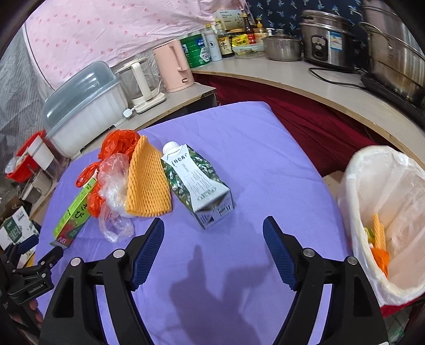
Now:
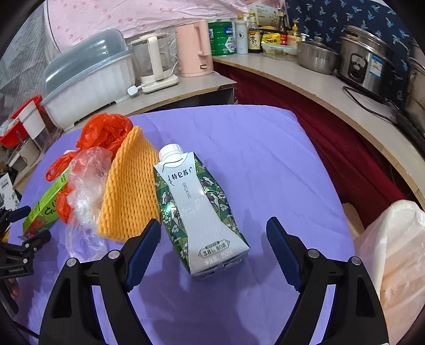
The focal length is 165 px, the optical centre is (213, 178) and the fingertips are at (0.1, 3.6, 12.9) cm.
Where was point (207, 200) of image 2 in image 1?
[200, 170]
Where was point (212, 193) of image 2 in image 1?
[202, 166]
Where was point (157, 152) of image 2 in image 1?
[161, 151]
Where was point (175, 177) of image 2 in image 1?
[176, 161]
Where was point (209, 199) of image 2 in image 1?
[201, 169]
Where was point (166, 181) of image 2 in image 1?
[170, 164]
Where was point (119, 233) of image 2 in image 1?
[142, 209]
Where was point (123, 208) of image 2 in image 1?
[143, 192]
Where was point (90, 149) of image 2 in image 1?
[112, 155]
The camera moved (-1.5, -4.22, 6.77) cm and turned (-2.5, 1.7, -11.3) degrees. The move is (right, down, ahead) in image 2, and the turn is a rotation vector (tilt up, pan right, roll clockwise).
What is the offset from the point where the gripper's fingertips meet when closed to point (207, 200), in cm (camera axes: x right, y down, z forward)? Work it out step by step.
Same point in image 1: (200, 170)
Lens distortion: small
Corrected for the turn = (200, 170) rotated by (2.5, -1.7, 11.3) degrees = (198, 160)
Parallax in y = 160 - 200 = -40 px
Pixels from centre = 160 - 178 = -18 px
Depth = (focal length * move down - pixels from centre * move ahead) / parallax = (165 * (-4.22) - (-18) * 6.77) / (-40) = (-696.3 - (-121.86)) / (-40) = -574.44 / (-40) = 14.4 cm
Right of the camera = (x - centre x) * depth / focal length = (207 - 213) * 14.4 / 165 = -0.5 cm
Down from the camera = (y - centre y) * depth / focal length = (200 - 178) * 14.4 / 165 = 1.9 cm
Offset = (right, down, depth) - fingertips = (-0.5, 1.9, 14.4) - (0.1, 3.6, 12.9) = (-0.6, -1.7, 1.5) cm
Between the fingers? no
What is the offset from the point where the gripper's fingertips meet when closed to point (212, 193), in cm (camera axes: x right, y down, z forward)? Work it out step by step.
Same point in image 1: (202, 166)
Lens distortion: small
Corrected for the turn = (202, 166) rotated by (2.5, -1.7, 11.3) degrees = (200, 156)
Parallax in y = 156 - 193 = -37 px
Pixels from centre = 156 - 178 = -22 px
Depth = (focal length * move down - pixels from centre * move ahead) / parallax = (165 * (-4.22) - (-22) * 6.77) / (-37) = (-696.3 - (-148.94)) / (-37) = -547.36 / (-37) = 14.8 cm
Right of the camera = (x - centre x) * depth / focal length = (212 - 213) * 14.8 / 165 = -0.1 cm
Down from the camera = (y - centre y) * depth / focal length = (193 - 178) * 14.8 / 165 = 1.3 cm
Offset = (right, down, depth) - fingertips = (-0.1, 1.3, 14.8) - (0.1, 3.6, 12.9) = (-0.2, -2.3, 1.9) cm
Between the fingers? no
